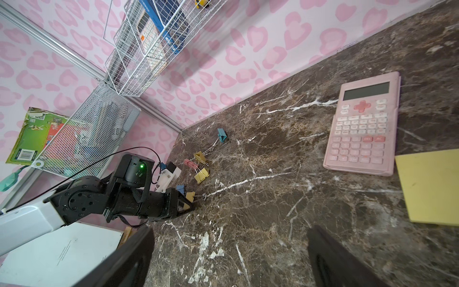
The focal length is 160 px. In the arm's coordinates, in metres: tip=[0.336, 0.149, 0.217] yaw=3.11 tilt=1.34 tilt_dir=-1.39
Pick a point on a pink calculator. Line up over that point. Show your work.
Pink calculator: pixel (361, 146)
Spot straight below the gripper: (338, 280)
Error right in the image ≈ 0.101 m
Error up in the image ≈ 0.136 m
Image right, in the arm's axes = (cos(yaw), sin(yaw)) = (cos(3.11), sin(3.11)) = (-1.000, 0.032)
Image up, in the arm's axes = (-sin(yaw), cos(yaw)) = (-0.032, -1.000)
Move = error right · image right + error up · image up = 0.101 · (-1.000, 0.032) + 0.136 · (-0.032, -1.000) = (-0.105, -0.133) m
New position = tip + move = (0.336, 0.149) + (-0.105, -0.133) = (0.231, 0.016) m
Length of the move = √((-0.105)² + (-0.133)²) = 0.169 m
Lined up before the move (within 0.02 m)? 0.169 ≥ 0.02, so no
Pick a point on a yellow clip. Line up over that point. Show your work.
Yellow clip: pixel (203, 173)
Spot straight below the gripper: (338, 280)
Error right in the image ≈ -0.273 m
Error up in the image ≈ 0.270 m
Image right, in the arm's axes = (cos(yaw), sin(yaw)) = (cos(3.11), sin(3.11)) = (-1.000, 0.032)
Image up, in the arm's axes = (-sin(yaw), cos(yaw)) = (-0.032, -1.000)
Move = error right · image right + error up · image up = -0.273 · (-1.000, 0.032) + 0.270 · (-0.032, -1.000) = (0.264, -0.279) m
New position = tip + move = (0.336, 0.149) + (0.264, -0.279) = (0.600, -0.130) m
Length of the move = √(0.264² + (-0.279)²) = 0.384 m
Lined up before the move (within 0.02 m)? 0.384 ≥ 0.02, so no
